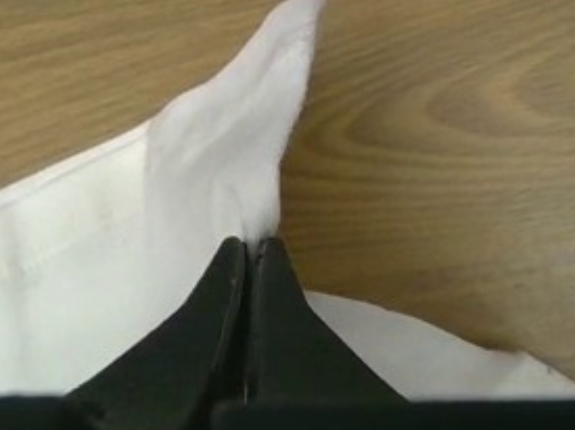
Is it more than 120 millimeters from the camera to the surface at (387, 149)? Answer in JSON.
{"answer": true}
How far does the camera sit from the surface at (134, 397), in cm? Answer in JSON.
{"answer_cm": 8.1}
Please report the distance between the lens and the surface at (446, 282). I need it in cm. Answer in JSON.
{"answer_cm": 20.1}
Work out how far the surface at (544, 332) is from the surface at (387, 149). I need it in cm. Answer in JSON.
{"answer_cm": 5.8}
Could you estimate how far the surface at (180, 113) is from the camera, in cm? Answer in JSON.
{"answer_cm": 20.8}
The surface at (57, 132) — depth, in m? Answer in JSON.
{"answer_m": 0.221}
